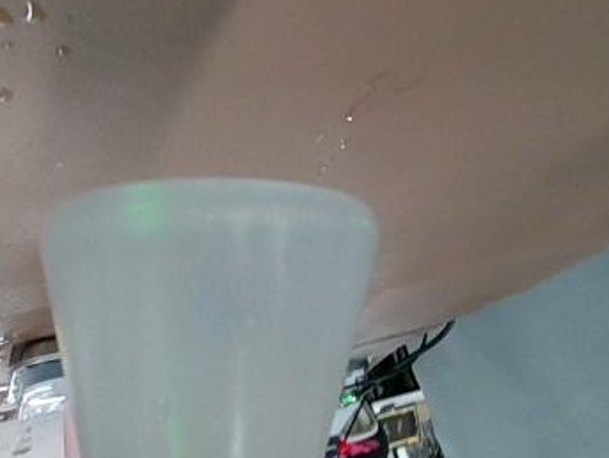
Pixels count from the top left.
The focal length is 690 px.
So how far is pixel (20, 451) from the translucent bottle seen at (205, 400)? 118.5 cm
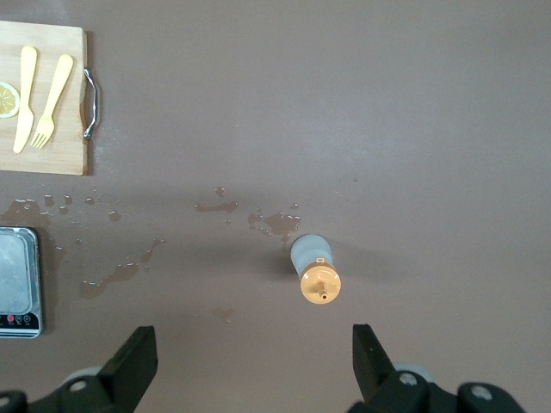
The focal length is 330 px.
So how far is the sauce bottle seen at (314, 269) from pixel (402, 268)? 23.8 cm
